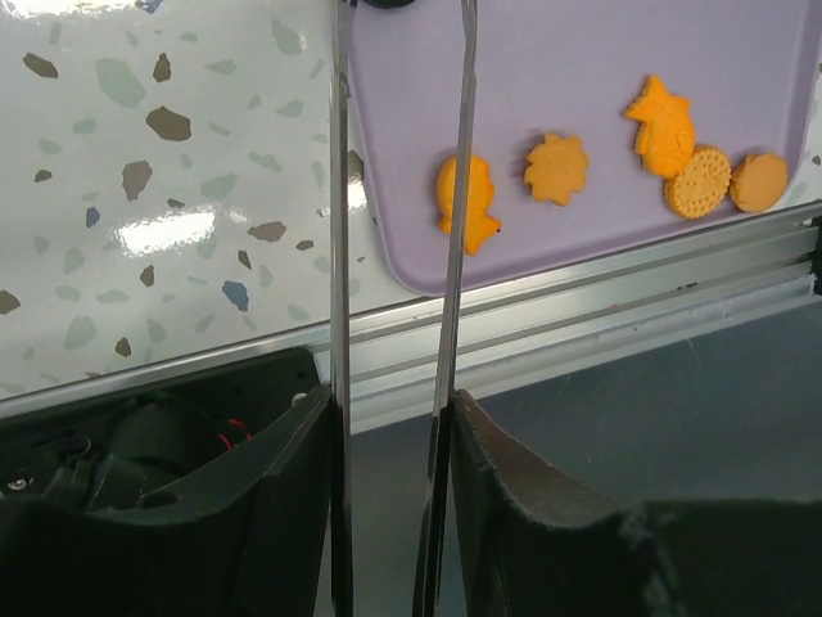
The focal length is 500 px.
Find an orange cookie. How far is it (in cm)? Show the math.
Position in the image: (698, 189)
Edge pixels: (675, 211), (726, 155)
Apparent span = √((726 - 675)² + (211 - 155)²) = 76 px
True span ≈ 4.9 cm
Depth = focal length × true span / apparent span = 500 × 4.9 / 76 = 32.2 cm
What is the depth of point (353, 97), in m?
0.269
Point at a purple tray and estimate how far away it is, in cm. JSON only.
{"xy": [563, 64], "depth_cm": 29.4}
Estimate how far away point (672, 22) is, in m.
0.300
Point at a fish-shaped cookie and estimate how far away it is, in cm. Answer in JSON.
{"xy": [665, 138], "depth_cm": 31.4}
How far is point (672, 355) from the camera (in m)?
0.410
